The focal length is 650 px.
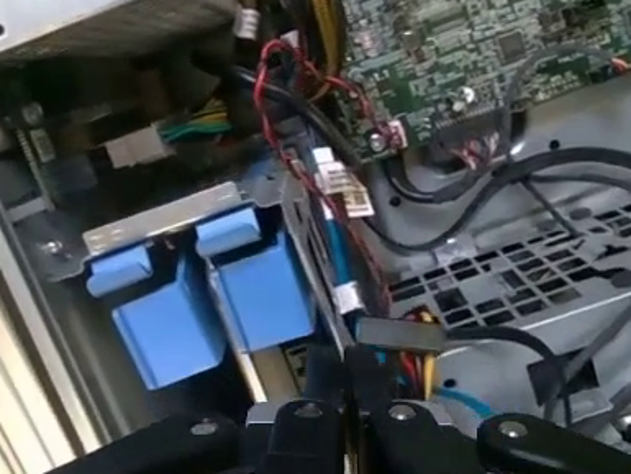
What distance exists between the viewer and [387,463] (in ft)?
0.34

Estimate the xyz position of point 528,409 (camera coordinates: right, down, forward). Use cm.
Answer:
(8.0, 6.4, 25.1)

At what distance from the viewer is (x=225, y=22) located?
276 mm

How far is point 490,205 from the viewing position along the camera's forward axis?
325 millimetres

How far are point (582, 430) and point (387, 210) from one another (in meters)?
0.13

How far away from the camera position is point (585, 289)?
0.26 meters

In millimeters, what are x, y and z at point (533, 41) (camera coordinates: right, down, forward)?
(100, -90, 294)

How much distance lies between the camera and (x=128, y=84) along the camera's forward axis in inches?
10.34

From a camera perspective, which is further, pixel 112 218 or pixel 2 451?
pixel 2 451

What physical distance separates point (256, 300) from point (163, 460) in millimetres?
79

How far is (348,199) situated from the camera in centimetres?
26.7

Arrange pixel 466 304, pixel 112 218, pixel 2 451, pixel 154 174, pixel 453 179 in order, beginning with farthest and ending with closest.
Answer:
pixel 2 451 > pixel 453 179 > pixel 466 304 > pixel 154 174 > pixel 112 218

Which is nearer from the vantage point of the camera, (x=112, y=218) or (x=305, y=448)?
(x=305, y=448)

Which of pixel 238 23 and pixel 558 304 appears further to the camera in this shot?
pixel 238 23

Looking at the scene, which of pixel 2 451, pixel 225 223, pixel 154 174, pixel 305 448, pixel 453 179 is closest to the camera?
pixel 305 448

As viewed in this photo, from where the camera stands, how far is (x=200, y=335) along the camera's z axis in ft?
0.59

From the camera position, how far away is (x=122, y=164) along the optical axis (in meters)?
0.21

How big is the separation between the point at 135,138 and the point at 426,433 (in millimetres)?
153

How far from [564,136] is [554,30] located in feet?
0.18

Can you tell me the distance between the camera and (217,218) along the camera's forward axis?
0.17 m

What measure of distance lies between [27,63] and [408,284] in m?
0.20

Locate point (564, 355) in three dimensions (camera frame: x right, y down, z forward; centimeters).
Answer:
(9.2, 4.3, 24.6)

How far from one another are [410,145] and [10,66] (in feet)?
0.60
